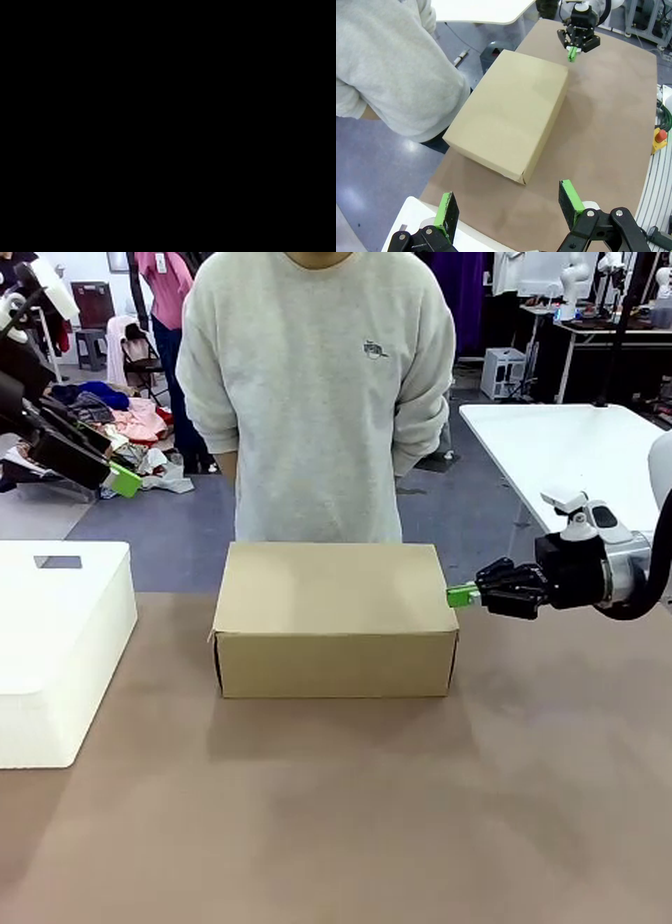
- Which is closer to the camera if you compare the point at (638, 172) and the point at (393, 151)?
- Between the point at (638, 172) and the point at (393, 151), the one more in the foreground is the point at (638, 172).
- Is the box @ (512, 116) at less than 1000 mm from the camera? Reply YES or NO.
- YES
- Would the point at (493, 43) be more than 3400 mm from the camera in this shot? Reply YES or NO.
- NO
